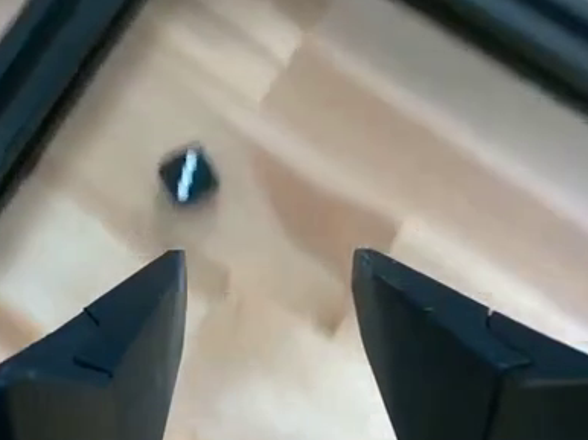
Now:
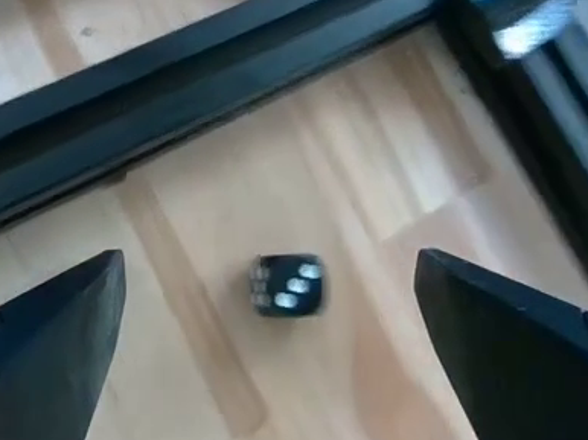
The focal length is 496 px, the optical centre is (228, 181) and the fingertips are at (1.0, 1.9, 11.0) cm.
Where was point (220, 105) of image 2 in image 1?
[59, 78]
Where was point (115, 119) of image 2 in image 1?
out of view
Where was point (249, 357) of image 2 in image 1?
[194, 240]
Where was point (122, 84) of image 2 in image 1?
out of view
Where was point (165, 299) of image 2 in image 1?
[112, 233]
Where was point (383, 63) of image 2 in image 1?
out of view
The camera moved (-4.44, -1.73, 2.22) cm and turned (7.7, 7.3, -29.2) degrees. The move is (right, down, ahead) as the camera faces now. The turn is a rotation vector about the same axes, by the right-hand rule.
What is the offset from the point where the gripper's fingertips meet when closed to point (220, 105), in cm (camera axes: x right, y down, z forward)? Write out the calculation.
Match in image 1: (59, 78)
Lens distortion: small
Corrected for the turn = (59, 78) rotated by (-7.7, -7.3, 29.2) degrees = (52, 55)
Parallax in x = 52 − 220 = -168 px
Pixels from centre = 52 − 228 = -176 px
Depth = (focal length × move right − pixels from centre × move ahead) / parallax = (496 × (-4.44) − (-176) × 2.22) / (-168) = (-2202.24 − (-390.72)) / (-168) = -1811.52 / (-168) = 10.8 cm
Right of the camera = (x − centre x) × depth / focal length = (220 − 228) × 10.8 / 496 = -0.2 cm
Down from the camera = (y − centre y) × depth / focal length = (105 − 181) × 10.8 / 496 = -1.7 cm
From the fingertips = (right, down, depth) − fingertips = (-0.2, -1.7, 10.8) − (1.0, 1.9, 11.0) = (-1.2, -3.6, -0.2) cm
Between the fingers? no
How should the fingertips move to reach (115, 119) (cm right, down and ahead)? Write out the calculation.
Match in image 1: out of view, so can't triangulate
Depth by eye ≈ 10.3 cm
Right of the camera = (x − centre x) × depth / focal length = (115 − 228) × 10.3 / 496 = -2.3 cm
Down from the camera = (y − centre y) × depth / focal length = (119 − 181) × 10.3 / 496 = -1.3 cm
From the fingertips = (right, down, depth) − fingertips = (-2.3, -1.3, 10.3) − (1.0, 1.9, 11.0) = (-3.3, -3.2, -0.7) cm
Between the fingers? no
